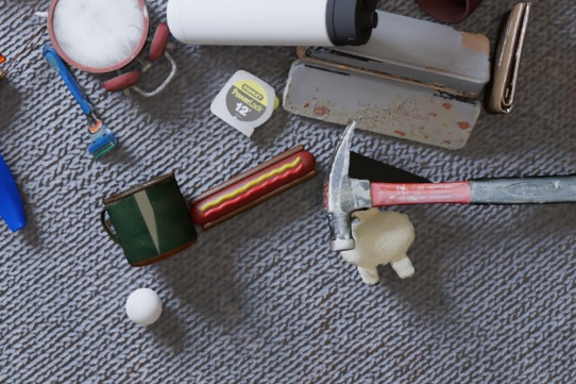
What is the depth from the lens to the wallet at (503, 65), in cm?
107.5
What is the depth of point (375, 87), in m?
1.055
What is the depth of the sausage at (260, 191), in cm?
109.5
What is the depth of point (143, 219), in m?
1.036
